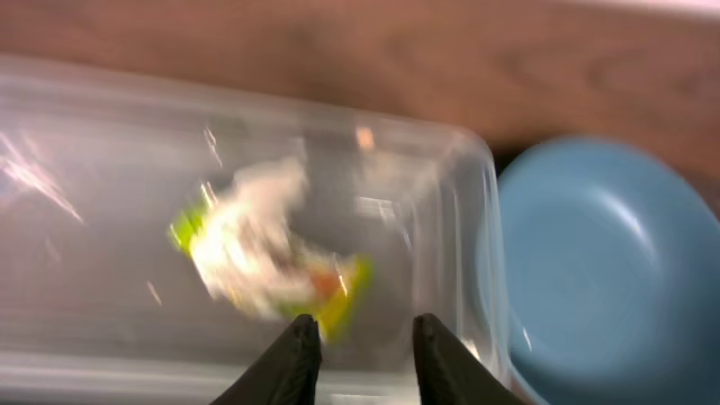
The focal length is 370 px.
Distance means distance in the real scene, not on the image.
Determine the distance from the point at column 536, row 168 to the point at column 362, row 260.
15.0 centimeters
What distance separates the point at column 350, row 268 from the camera?
23.8 centimeters
Find the real distance, not the image one, between the point at column 278, row 127 and the point at column 350, row 268.
12.8 centimeters
How far is the point at column 408, row 143 away from the point at column 368, row 78?
7.0 centimeters
